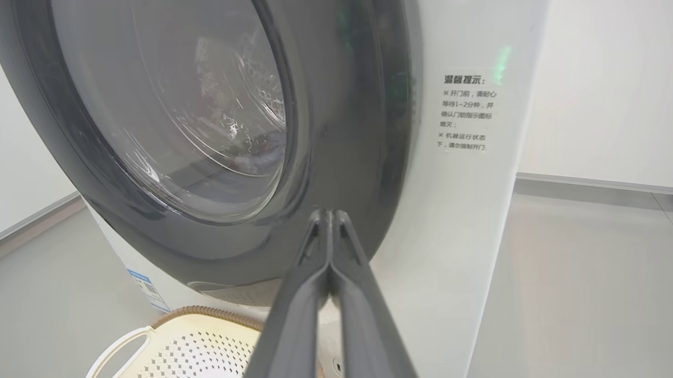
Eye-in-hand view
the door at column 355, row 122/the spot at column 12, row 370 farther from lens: spot at column 12, row 370
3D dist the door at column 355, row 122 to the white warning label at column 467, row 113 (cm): 7.3
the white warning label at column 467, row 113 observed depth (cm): 20.8
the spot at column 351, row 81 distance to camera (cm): 19.4
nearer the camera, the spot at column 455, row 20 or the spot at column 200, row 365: spot at column 455, row 20
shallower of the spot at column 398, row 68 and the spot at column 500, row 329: spot at column 398, row 68
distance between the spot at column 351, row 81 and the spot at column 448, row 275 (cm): 18.7
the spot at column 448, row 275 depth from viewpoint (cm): 27.3
